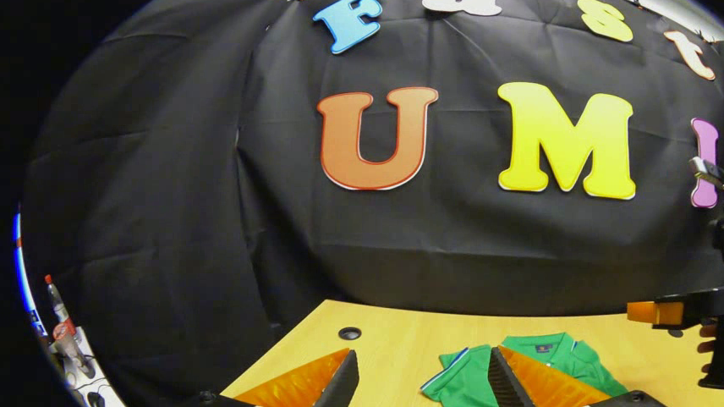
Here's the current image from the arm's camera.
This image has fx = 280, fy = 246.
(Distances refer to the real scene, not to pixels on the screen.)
Estimate the distance that separates point 551,175 and point 395,310. No need to be exact.
Straight line: 53 cm.
Estimate the distance that separates point 246,345 and point 396,157. No need to be exact.
Straight line: 75 cm.
Estimate the distance that separates point 556,54 and point 611,105. No need to be exact.
Straight line: 20 cm.
Tell me how far into the scene point 611,105 sits, measured from the camera. No need to be exact.
Somewhere near 39 cm.
Point 556,54 is how far from the camera? No need to be exact.
It's roughly 44 cm from the lens.
Depth of point 435,322 from the viewer? No need to be exact.
55 cm.
Point 551,175 and point 246,345: which one is nearer to the camera?
Point 551,175, I think.
Depth reading at point 396,157? No need to be exact.
It's 62 cm away.
